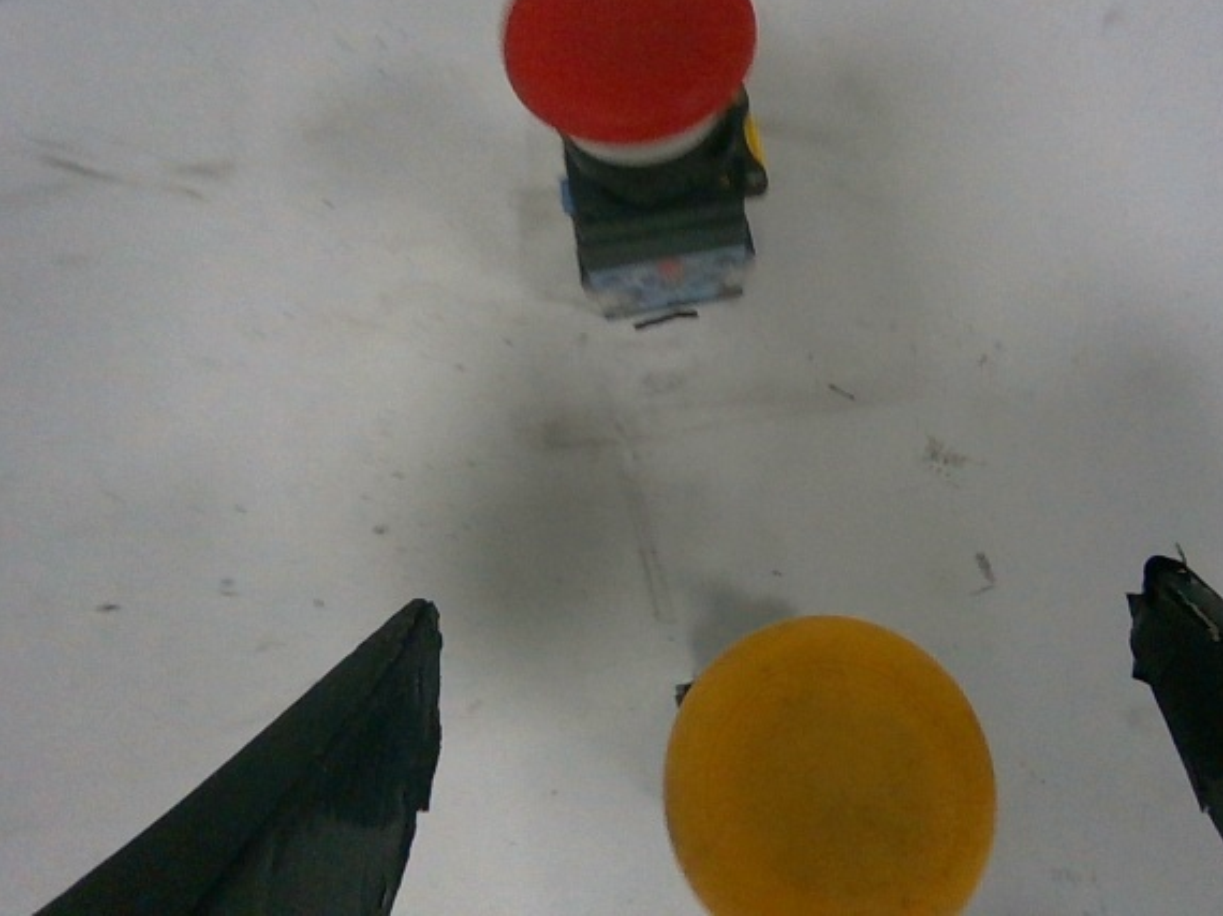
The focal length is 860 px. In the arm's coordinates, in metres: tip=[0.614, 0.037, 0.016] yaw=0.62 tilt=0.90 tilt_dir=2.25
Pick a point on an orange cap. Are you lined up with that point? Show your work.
Orange cap: pixel (833, 762)
Spot straight below the gripper: (752, 608)
Gap right in the picture ≈ 0.009 m
Gap up in the picture ≈ -0.017 m
Picture right, in the arm's axes = (cos(yaw), sin(yaw)) = (cos(0.62), sin(0.62)) = (0.814, 0.581)
Picture up, in the arm's axes = (-sin(yaw), cos(yaw)) = (-0.581, 0.814)
Move = gap right * picture right + gap up * picture up = 0.009 * (0.814, 0.581) + (-0.017) * (-0.581, 0.814) = (0.017, -0.009) m
Target = tip + move = (0.614, 0.037) + (0.017, -0.009) = (0.631, 0.028) m
Distance to move = sqrt(0.017^2 + (-0.009)^2) = 0.019 m
Lined up (within 0.02 m)? 0.019 < 0.02, so yes
